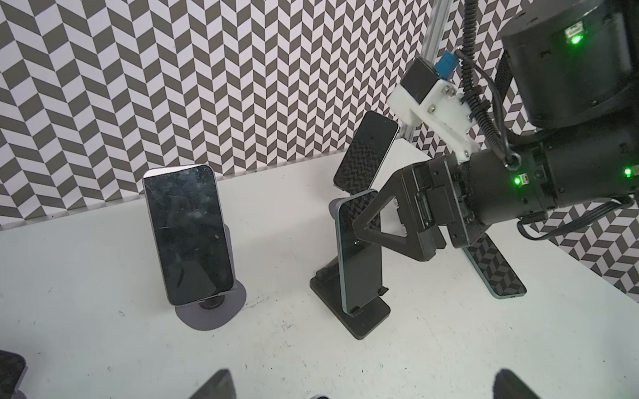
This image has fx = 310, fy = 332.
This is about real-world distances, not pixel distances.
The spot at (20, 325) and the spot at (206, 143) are 35.6 cm apart.
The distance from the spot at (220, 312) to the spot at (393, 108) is 33.4 cm.
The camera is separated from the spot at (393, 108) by 27.4 cm.
